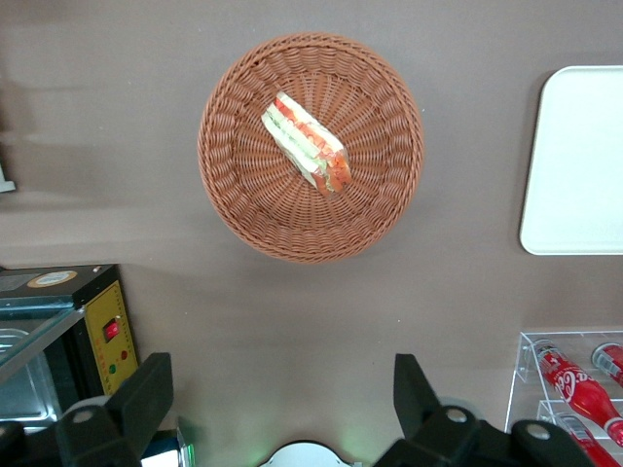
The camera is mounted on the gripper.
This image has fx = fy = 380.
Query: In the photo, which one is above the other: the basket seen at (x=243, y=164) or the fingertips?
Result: The basket seen at (x=243, y=164) appears above the fingertips in the photo.
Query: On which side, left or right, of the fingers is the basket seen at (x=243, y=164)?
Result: Going by the photo, left.
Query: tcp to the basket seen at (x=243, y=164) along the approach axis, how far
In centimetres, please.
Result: 39.5 cm along the approach axis.
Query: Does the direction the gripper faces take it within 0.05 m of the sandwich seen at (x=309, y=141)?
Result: no
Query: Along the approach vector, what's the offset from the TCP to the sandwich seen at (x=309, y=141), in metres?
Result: About 0.292 m, forward only.
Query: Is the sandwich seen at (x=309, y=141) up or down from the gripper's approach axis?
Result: It's up in the gripper's frame.
